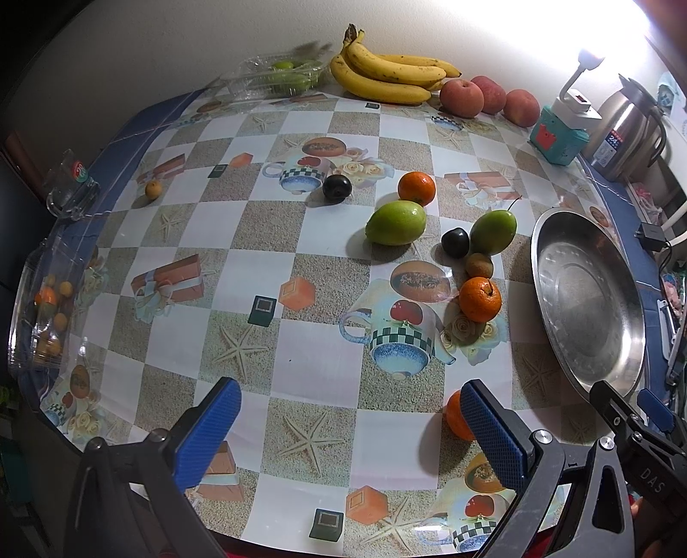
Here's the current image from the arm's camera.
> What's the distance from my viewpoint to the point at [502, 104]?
Approximately 31.4 cm.
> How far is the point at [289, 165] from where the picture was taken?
Approximately 27.0 cm.
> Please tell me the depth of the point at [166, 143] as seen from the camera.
Approximately 29.9 cm.
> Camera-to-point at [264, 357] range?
Approximately 19.7 cm.
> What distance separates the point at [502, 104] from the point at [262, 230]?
Approximately 46.8 cm.
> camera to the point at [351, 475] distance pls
Approximately 16.5 cm.
